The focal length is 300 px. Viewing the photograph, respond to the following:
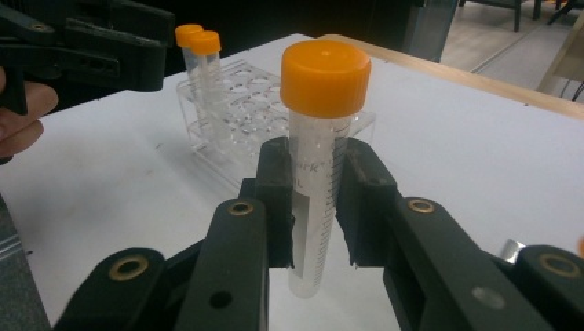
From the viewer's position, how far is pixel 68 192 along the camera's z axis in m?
0.27

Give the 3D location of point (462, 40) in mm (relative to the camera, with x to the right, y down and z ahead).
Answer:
(1500, -1097, 2618)

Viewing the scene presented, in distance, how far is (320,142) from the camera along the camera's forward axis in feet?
0.25

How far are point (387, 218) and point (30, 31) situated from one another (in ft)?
0.49

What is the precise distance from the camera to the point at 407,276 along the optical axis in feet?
0.23

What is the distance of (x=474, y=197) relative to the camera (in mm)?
257

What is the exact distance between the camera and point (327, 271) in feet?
0.68

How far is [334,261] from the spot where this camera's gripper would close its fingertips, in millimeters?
120

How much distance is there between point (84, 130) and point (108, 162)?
0.08m

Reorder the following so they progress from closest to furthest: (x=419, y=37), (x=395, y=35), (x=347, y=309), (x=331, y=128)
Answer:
(x=331, y=128) → (x=347, y=309) → (x=395, y=35) → (x=419, y=37)

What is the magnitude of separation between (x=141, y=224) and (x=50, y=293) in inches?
2.71

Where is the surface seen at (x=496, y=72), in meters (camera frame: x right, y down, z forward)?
(1.467, -0.665, 2.129)

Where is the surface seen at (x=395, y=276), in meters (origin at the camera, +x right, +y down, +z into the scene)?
(0.026, 0.027, 0.073)

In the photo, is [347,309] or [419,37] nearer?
[347,309]

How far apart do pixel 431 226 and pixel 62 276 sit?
0.24 meters

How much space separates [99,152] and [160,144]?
0.06 metres

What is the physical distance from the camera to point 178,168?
0.949 ft

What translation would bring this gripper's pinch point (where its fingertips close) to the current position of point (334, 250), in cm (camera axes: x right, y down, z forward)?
(2.2, 5.6, 10.7)

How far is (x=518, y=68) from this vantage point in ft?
7.16

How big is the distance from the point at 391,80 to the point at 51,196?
0.42 metres

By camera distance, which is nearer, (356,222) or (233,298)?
(233,298)

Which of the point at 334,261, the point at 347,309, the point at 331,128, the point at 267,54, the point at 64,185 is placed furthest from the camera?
the point at 267,54

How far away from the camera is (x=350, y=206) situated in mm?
83

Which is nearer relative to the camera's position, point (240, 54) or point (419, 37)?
point (240, 54)

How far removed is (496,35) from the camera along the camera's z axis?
2750 mm

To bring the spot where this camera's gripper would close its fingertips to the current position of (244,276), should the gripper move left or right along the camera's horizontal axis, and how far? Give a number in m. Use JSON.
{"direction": "left", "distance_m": 0.017}

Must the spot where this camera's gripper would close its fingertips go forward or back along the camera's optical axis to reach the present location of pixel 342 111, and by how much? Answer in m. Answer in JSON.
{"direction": "back", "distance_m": 0.043}
